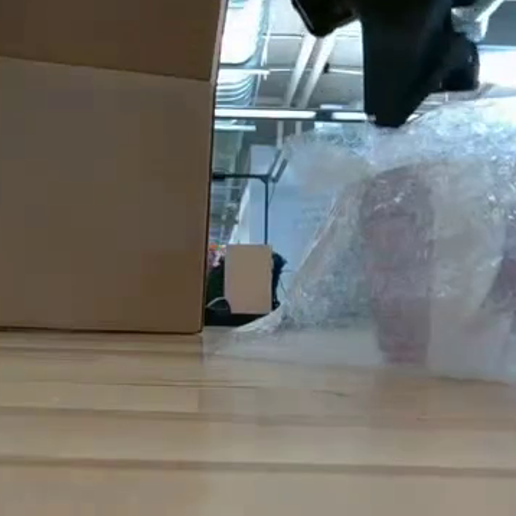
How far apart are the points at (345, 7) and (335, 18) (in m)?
0.010
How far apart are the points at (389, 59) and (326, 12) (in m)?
0.096
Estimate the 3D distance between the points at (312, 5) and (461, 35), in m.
0.099
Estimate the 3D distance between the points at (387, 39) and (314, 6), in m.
0.087
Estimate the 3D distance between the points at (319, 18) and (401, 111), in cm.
10.8
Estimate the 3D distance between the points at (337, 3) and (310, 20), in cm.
2.1
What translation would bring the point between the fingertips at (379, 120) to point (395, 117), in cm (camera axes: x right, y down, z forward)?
1.0, -0.3, 0.3
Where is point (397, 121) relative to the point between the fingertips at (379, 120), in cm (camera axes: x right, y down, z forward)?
1.2, -0.1, 0.5
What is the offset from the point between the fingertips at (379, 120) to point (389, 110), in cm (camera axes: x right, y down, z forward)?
0.8, -0.8, 0.7
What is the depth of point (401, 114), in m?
0.275
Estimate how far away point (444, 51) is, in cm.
27.4
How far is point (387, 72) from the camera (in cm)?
25.7
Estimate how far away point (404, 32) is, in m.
0.252
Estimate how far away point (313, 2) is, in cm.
31.9
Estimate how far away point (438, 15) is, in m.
0.249
